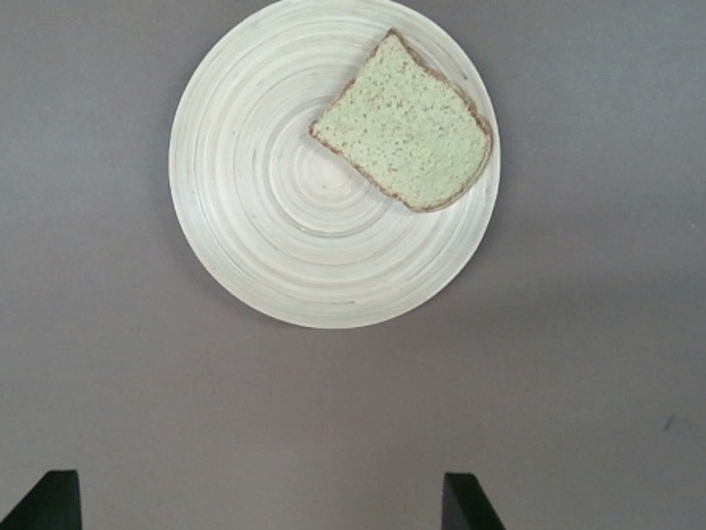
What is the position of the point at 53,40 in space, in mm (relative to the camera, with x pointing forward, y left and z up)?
(568, 287, 216)

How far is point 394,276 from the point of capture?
23.48 inches

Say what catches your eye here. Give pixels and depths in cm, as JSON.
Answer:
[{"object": "plate", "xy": [265, 222], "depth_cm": 59.1}]

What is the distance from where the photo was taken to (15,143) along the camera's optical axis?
1.898 feet

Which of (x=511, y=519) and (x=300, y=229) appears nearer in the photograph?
(x=300, y=229)

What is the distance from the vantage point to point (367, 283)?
1.961 feet

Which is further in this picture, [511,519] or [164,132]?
[511,519]

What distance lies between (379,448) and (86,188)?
39.9 centimetres

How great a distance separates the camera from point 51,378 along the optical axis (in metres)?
0.613

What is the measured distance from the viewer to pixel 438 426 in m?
0.643

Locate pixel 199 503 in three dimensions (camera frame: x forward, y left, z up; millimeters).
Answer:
(640, 165, -256)

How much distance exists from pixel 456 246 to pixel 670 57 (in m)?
0.268

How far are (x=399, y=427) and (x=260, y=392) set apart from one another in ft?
0.484

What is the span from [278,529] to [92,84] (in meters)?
0.494

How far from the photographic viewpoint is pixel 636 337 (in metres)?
0.639

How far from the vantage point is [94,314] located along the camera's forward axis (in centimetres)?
60.7

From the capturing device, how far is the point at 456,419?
25.31 inches

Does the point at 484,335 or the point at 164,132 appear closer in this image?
the point at 164,132
